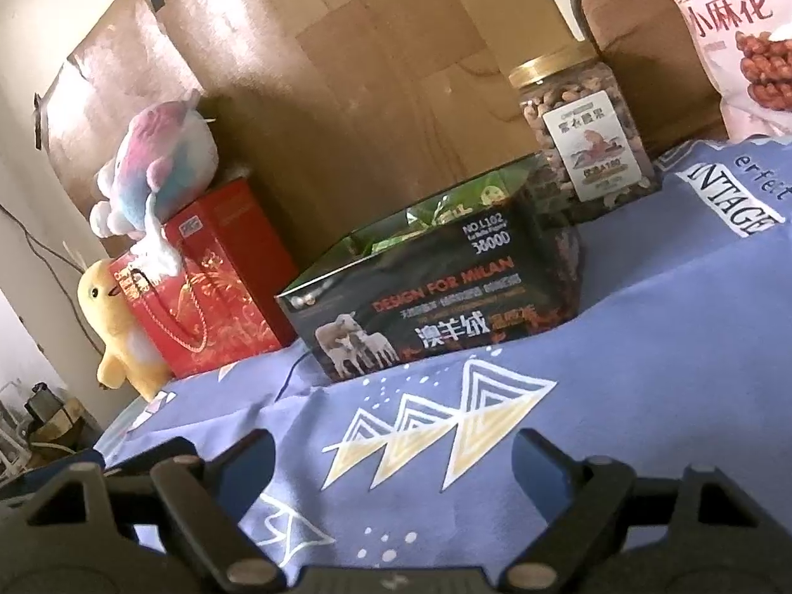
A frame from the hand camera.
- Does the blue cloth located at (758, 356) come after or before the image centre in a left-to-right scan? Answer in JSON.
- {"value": "after"}
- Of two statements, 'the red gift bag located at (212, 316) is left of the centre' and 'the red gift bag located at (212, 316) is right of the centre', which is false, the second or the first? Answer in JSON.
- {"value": "the second"}
